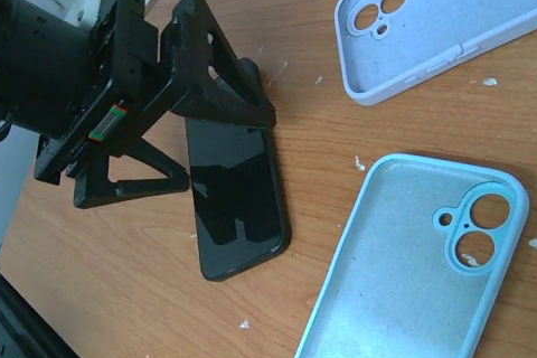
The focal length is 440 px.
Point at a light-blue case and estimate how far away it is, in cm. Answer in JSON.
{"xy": [402, 311], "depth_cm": 20.0}
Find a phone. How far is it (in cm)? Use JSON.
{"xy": [239, 205], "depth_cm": 27.7}
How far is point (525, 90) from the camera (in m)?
0.192
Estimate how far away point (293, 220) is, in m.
0.256
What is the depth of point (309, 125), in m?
0.265
